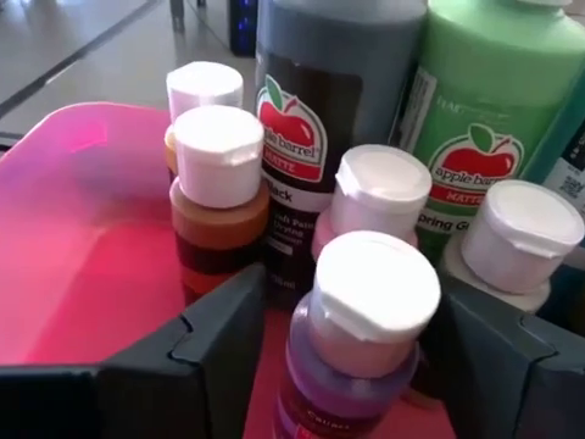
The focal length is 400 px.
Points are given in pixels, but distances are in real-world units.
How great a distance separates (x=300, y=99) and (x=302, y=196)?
0.114 feet

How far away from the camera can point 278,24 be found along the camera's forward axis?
0.350 feet

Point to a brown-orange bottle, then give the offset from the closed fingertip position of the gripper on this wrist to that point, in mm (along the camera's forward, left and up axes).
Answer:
(218, 194), offset (12, 38, 25)

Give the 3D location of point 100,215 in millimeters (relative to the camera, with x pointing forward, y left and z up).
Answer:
(214, 102, 2)

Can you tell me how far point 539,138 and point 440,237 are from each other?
4.5 cm

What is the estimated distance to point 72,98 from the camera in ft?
6.358

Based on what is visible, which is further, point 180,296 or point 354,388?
point 180,296

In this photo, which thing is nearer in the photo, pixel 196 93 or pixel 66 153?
pixel 196 93

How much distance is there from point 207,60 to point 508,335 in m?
2.568

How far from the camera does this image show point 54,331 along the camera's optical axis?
0.174 metres

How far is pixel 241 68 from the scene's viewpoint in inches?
91.08

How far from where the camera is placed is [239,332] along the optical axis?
0.080 metres

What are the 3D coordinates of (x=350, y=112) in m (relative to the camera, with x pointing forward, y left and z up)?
(0.114, -0.017, 0.031)

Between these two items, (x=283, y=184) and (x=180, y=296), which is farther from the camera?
(x=180, y=296)

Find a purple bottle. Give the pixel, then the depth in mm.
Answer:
(356, 335), 76 mm

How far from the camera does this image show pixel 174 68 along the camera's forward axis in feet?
7.414

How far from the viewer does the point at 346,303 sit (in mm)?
75

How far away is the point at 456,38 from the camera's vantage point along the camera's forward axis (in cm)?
10.4

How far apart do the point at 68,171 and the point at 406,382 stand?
0.548 feet
